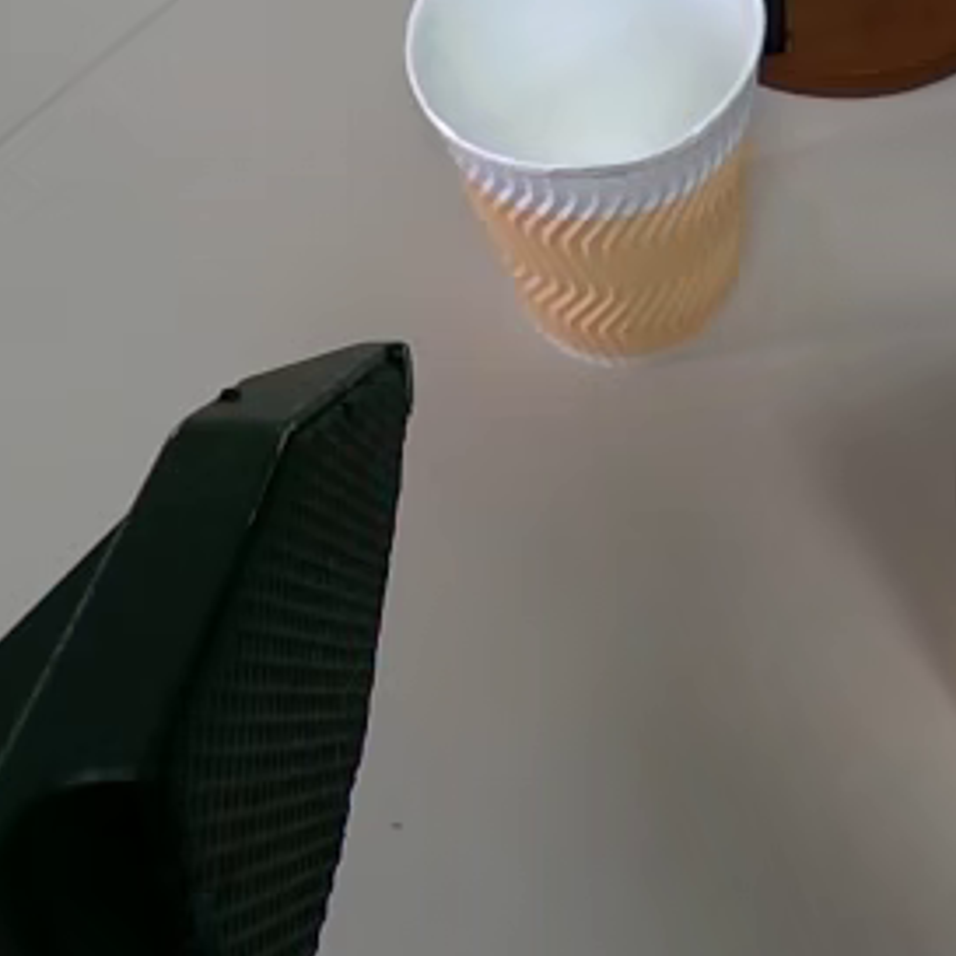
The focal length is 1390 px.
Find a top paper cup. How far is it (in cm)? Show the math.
Location: (583, 47)
Endpoints: (407, 43), (761, 43)
Span in the image = 761 - 407 = 354 px
True span: about 7.5 cm
Depth = focal length * true span / span in the image = 1390 * 7.5 / 354 = 29.4 cm
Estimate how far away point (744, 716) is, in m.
0.290
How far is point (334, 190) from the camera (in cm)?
38.7
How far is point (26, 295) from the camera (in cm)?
38.2
